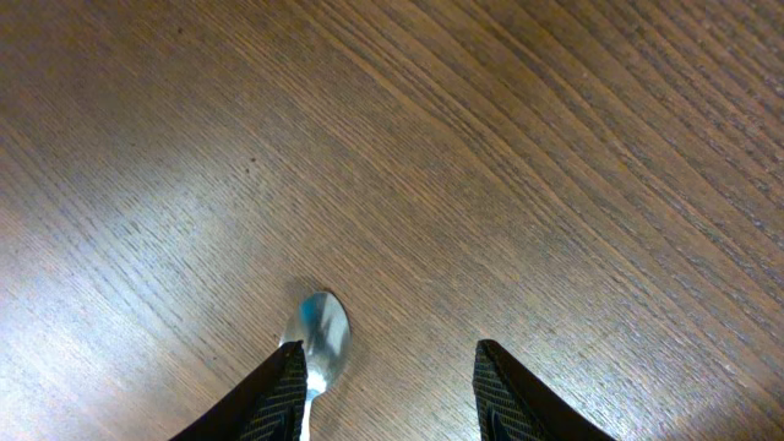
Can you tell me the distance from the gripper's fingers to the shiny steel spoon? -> 7.2cm
